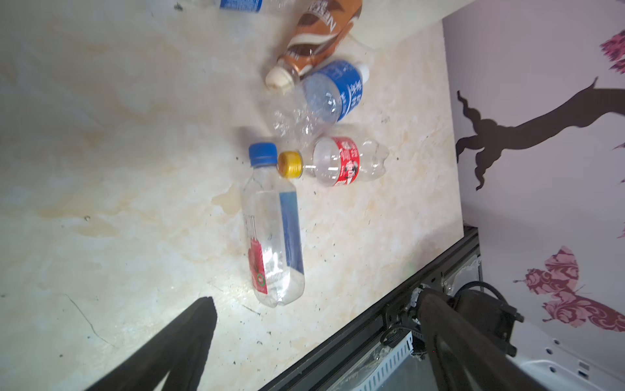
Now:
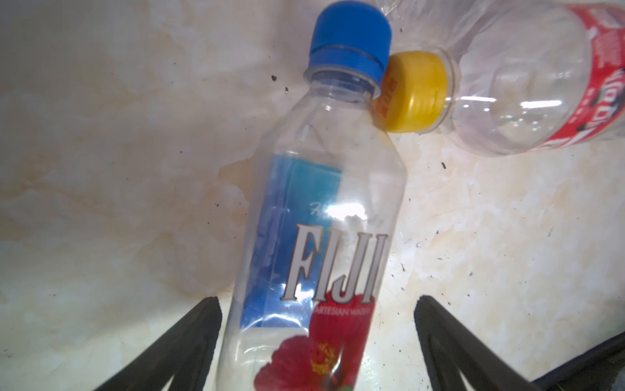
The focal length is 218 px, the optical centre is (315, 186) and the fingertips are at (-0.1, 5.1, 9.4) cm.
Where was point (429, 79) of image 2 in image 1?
[294, 161]
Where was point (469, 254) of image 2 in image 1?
[332, 234]
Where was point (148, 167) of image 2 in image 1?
[179, 198]
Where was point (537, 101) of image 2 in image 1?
[331, 168]
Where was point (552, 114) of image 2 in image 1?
[336, 172]
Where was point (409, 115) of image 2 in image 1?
[289, 172]
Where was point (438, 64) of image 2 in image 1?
[297, 156]
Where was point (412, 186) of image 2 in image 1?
[302, 202]
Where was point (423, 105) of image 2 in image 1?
[294, 169]
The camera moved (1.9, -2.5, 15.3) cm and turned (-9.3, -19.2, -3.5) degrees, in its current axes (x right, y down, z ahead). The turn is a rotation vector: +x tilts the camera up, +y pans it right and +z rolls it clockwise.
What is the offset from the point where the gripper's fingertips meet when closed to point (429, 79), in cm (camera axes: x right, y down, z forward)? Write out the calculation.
Match in image 1: (294, 161)
Lens distortion: small
Without the rotation = (294, 161) rotated by (9.3, 19.2, 3.5) degrees = (372, 124)
Disparity in x = 372 - 429 = -57 px
Pixels from centre = 372 - 315 = 57 px
Depth = (focal length · move right - pixels from centre · move ahead) / disparity = (218 · 1.9 - 57 · 15.3) / (-57) = (414.2 - 872.1) / (-57) = -457.9 / (-57) = 8.0 cm
Right of the camera ≈ 4.2 cm
Down from the camera ≈ -3.7 cm
Offset = (right, down, depth) - fingertips = (4.2, -3.7, 8.0) - (-0.1, 5.1, 9.4) = (4.3, -8.8, -1.4) cm
If I closed now, would that point be between the fingertips? no
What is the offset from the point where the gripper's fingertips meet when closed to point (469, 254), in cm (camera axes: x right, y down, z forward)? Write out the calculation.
Match in image 1: (332, 234)
Lens distortion: small
Without the rotation = (332, 234) rotated by (9.3, 19.2, 3.5) degrees = (407, 203)
Disparity in x = 407 - 469 = -62 px
Pixels from centre = 407 - 315 = 92 px
Depth = (focal length · move right - pixels from centre · move ahead) / disparity = (218 · 1.9 - 92 · 15.3) / (-62) = (414.2 - 1407.6) / (-62) = -993.4 / (-62) = 16.0 cm
Right of the camera ≈ 11.2 cm
Down from the camera ≈ 4.7 cm
Offset = (right, down, depth) - fingertips = (11.2, 4.7, 16.0) - (-0.1, 5.1, 9.4) = (11.3, -0.4, 6.6) cm
If I closed now, would that point be between the fingertips? no
